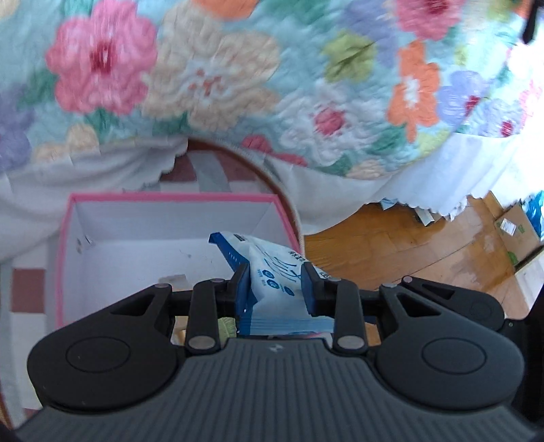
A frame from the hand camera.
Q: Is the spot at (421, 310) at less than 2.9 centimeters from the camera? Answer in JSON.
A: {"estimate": false}
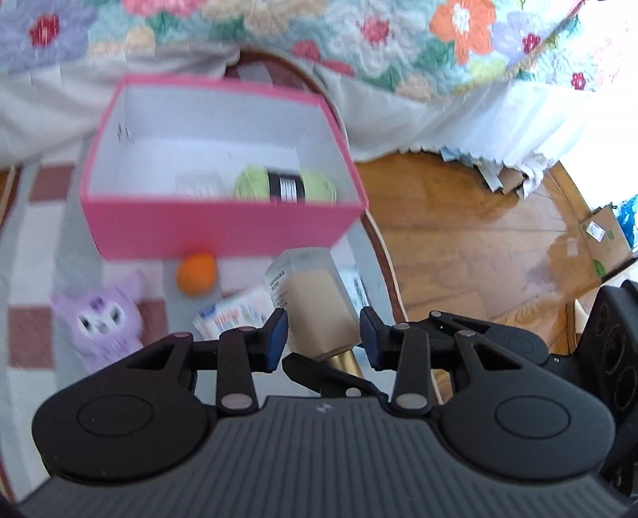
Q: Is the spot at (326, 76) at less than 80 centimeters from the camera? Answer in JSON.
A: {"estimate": true}
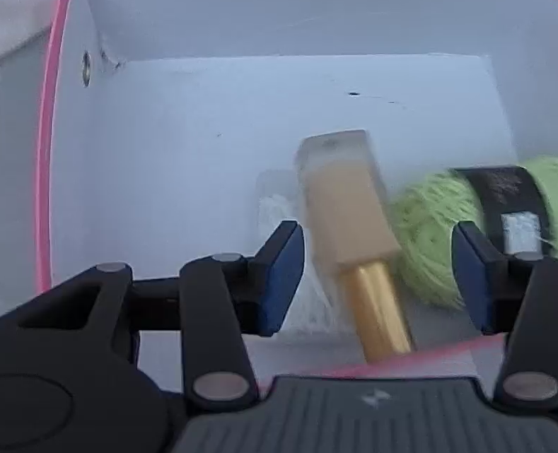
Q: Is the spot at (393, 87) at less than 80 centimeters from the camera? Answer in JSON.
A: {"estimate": true}
